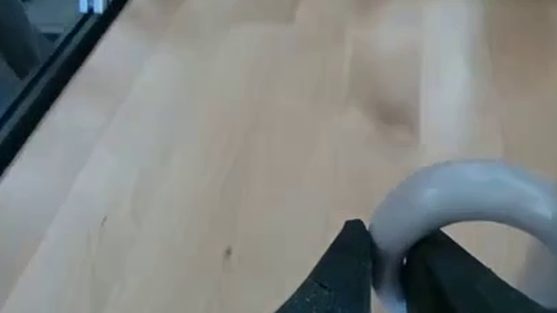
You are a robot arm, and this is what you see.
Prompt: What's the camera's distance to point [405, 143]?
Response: Somewhere near 25.1 centimetres.

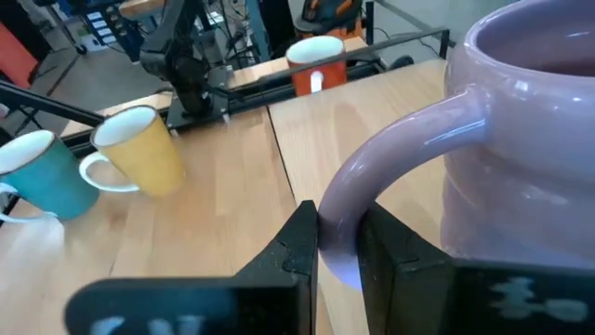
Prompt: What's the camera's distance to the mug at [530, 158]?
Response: Somewhere near 7.1 centimetres.

